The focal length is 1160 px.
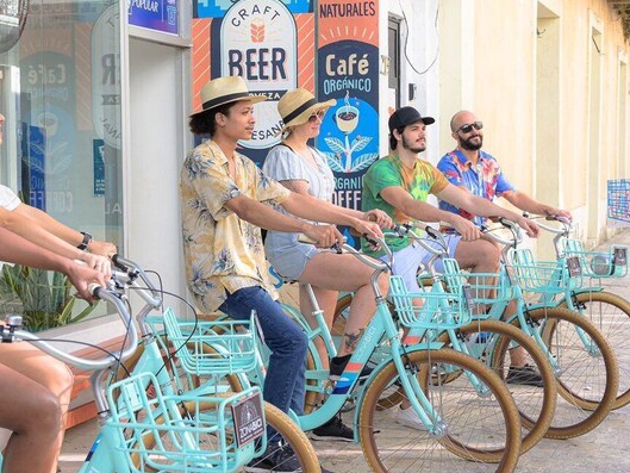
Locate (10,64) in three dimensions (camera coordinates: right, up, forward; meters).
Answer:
(-1.68, 0.95, 6.28)

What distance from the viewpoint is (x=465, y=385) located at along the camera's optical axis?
198 inches

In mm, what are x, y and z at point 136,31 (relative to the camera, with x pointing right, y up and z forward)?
(-1143, 1312, 7347)

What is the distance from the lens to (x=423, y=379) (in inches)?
198

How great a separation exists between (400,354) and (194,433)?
212 cm

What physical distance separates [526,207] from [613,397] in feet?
4.74

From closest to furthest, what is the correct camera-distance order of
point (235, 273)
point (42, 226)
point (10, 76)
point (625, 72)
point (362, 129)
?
1. point (42, 226)
2. point (235, 273)
3. point (10, 76)
4. point (362, 129)
5. point (625, 72)

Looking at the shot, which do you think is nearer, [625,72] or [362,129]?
[362,129]

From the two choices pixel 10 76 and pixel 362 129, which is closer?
pixel 10 76

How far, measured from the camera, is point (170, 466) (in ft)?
8.89

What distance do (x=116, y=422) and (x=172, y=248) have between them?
539 cm

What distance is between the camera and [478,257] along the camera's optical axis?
22.8ft

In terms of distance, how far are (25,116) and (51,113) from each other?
0.27m

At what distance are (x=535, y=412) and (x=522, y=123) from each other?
8.19 m

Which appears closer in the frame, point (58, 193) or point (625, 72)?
point (58, 193)

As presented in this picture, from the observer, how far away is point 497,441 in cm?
507

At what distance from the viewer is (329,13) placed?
26.2ft

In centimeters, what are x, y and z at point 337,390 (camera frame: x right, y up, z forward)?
(10, -71, 539)

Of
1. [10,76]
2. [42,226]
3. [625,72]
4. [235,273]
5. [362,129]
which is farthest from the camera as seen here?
[625,72]

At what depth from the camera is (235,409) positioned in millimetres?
2807

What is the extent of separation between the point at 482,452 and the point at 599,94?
1708 cm

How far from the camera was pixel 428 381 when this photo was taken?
16.5ft

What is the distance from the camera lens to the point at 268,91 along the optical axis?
8.09 metres
